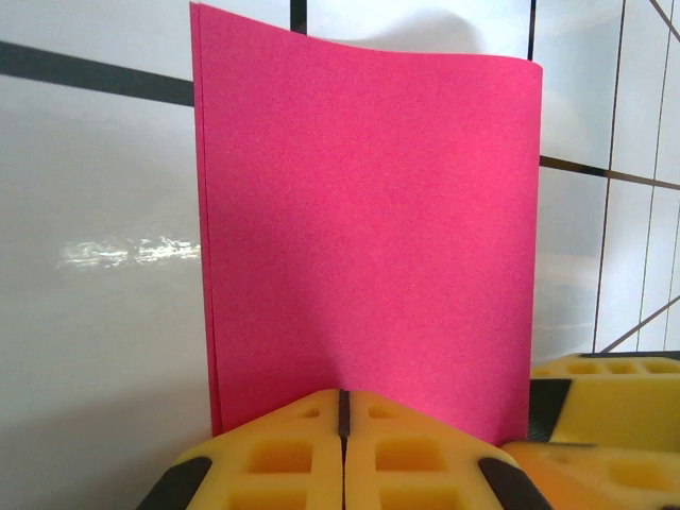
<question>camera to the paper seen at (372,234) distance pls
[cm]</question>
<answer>9.5 cm or so.</answer>
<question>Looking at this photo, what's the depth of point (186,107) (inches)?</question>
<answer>It's 2.6 in away.</answer>
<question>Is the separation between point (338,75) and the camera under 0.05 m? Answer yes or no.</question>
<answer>No.</answer>
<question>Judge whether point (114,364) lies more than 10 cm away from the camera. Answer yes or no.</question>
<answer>No.</answer>
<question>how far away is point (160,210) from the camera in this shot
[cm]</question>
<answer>About 6.5 cm.</answer>
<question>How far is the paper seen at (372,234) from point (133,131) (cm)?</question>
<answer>approx 5.2 cm</answer>
